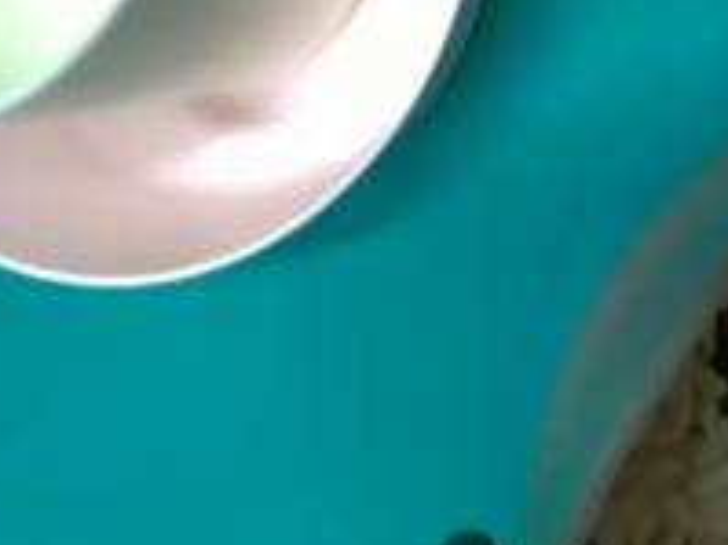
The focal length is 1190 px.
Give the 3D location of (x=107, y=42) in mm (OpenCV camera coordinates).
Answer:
(-30, -28, 144)

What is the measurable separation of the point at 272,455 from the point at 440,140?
6.9cm

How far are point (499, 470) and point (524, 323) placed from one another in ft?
0.090

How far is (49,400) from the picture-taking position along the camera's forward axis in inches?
9.94

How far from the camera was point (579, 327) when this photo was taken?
206mm

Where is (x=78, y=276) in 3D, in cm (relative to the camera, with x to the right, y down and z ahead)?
(-4.3, 0.0, 19.1)

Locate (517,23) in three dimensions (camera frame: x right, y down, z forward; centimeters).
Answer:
(2.8, -4.5, 21.0)

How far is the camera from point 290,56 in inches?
8.11

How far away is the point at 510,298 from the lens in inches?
8.49

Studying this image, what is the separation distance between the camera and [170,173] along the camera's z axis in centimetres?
22.2

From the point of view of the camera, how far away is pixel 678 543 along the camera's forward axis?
12.8cm

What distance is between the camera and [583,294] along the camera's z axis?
0.211 m

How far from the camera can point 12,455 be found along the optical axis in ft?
0.842

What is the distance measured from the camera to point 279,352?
23.3cm
